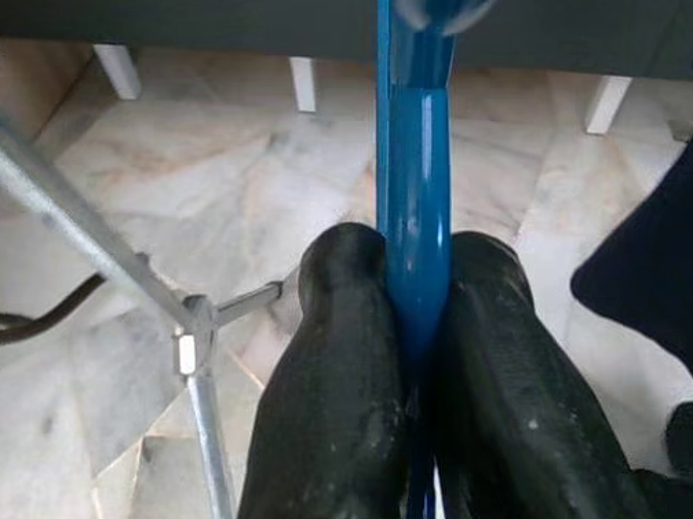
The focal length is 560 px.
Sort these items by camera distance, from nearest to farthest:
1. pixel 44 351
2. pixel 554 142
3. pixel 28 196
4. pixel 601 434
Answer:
pixel 601 434
pixel 28 196
pixel 44 351
pixel 554 142

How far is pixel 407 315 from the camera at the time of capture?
0.074 meters

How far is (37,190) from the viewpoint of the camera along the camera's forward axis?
0.324 metres

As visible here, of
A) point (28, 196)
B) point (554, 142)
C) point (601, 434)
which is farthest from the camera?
point (554, 142)

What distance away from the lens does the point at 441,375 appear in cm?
7.2

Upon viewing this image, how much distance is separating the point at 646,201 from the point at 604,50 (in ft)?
1.334

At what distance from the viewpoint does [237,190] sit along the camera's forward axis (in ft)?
3.401

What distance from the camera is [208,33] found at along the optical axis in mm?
899

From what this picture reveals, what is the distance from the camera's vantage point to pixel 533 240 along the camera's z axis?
37.35 inches

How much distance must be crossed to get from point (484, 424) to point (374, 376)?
13 millimetres

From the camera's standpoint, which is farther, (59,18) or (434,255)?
(59,18)

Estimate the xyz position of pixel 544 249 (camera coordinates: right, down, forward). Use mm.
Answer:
(336, -16, 937)

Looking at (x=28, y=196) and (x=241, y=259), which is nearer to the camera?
(x=28, y=196)

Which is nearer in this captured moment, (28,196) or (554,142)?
(28,196)

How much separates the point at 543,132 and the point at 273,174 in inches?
21.10

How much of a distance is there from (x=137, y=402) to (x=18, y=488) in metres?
0.176

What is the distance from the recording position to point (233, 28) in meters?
0.882

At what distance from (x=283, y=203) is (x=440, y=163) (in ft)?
3.142

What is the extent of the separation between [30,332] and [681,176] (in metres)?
0.755

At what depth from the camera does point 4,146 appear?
30.1 centimetres

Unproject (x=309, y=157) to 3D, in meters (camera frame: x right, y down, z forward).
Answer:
(-0.071, -0.197, 1.076)

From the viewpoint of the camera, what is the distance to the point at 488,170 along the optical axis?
3.410 feet

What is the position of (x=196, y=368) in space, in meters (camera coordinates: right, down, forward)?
(-0.143, 0.104, 0.545)
